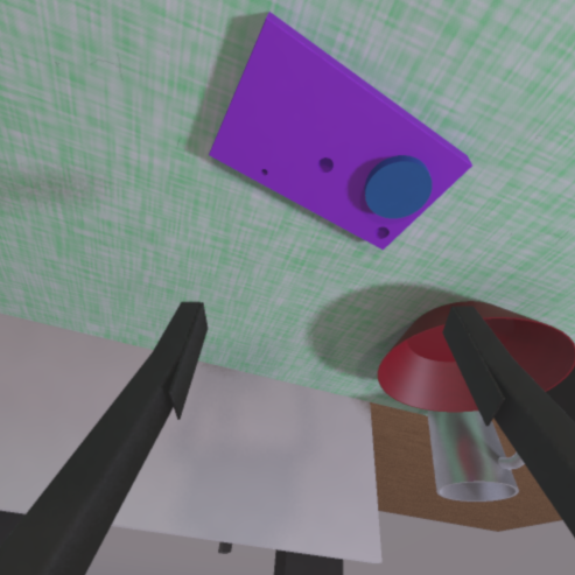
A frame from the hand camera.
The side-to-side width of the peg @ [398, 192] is 0.04 m.
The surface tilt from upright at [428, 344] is 90°.
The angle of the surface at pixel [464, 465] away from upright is 4°.
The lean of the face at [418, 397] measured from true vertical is 37°.
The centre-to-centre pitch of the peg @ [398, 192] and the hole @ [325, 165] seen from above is 0.04 m.
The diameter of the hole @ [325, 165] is 0.01 m.
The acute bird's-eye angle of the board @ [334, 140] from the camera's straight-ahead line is 65°.
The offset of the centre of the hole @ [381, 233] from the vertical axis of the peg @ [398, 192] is 0.04 m.
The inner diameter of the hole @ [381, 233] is 0.01 m.
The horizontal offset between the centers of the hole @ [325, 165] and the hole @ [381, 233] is 0.06 m.
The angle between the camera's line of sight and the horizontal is 43°.
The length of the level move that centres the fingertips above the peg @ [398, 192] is 0.05 m.
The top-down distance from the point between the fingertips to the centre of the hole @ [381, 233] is 0.07 m.
